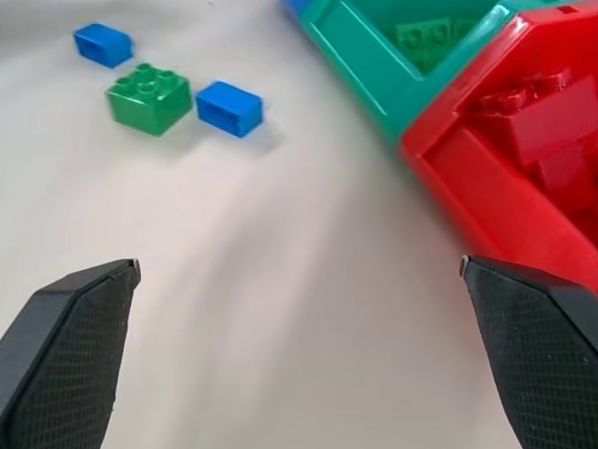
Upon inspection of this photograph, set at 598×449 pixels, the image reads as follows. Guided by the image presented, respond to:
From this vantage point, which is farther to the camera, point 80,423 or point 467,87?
point 467,87

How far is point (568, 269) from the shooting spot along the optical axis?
0.155 meters

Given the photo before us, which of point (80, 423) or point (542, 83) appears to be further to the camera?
point (542, 83)

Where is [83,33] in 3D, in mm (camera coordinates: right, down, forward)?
(-136, -121, 297)

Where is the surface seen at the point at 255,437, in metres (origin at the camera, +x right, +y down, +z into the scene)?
(-0.014, 0.070, 0.153)

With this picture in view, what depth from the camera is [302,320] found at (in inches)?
7.20

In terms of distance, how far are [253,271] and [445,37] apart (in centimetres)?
17.0

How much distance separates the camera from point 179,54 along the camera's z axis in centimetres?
31.8

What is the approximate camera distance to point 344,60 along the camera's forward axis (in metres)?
0.252

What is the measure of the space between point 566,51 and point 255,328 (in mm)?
161

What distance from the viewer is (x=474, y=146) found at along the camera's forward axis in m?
0.187

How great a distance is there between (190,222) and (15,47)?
0.710 ft

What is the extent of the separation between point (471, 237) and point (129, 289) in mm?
137

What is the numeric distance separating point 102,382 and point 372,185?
17.3cm

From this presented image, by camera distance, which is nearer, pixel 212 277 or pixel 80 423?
pixel 80 423

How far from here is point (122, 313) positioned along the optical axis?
0.091 m

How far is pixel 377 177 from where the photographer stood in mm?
235

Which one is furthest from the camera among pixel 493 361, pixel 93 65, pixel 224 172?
pixel 93 65

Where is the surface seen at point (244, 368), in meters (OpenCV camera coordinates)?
(-0.020, 0.052, 0.170)

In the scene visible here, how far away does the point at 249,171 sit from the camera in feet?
0.791

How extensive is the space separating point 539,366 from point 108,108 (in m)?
0.268

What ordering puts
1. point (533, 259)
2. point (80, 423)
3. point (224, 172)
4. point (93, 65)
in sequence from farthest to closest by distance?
1. point (93, 65)
2. point (224, 172)
3. point (533, 259)
4. point (80, 423)

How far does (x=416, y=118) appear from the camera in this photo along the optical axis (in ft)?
0.661
